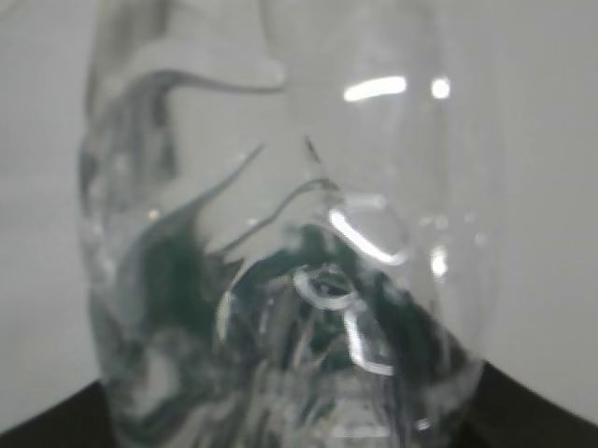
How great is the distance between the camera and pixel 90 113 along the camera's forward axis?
11.36 inches

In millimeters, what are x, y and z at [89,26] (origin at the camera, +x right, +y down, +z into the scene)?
(-138, -118, 301)

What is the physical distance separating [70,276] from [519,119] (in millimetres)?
358

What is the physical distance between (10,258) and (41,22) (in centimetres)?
14.0

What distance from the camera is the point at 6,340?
220 millimetres

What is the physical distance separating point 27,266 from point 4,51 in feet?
0.378

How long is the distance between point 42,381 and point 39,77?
165 mm

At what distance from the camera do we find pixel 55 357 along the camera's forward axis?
0.792 ft

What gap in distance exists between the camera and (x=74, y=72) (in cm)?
28.4

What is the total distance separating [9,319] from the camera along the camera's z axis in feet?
0.735

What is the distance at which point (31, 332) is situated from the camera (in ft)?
0.762

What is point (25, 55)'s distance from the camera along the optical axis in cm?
25.7

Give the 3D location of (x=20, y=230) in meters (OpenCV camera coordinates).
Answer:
(-0.144, 0.012, 0.237)

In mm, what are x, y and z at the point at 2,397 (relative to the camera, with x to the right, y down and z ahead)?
(-139, 89, 214)

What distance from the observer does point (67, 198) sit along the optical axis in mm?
265

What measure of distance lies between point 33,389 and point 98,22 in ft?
0.744

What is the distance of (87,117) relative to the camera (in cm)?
28.6

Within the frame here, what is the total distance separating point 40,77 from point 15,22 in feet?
0.101
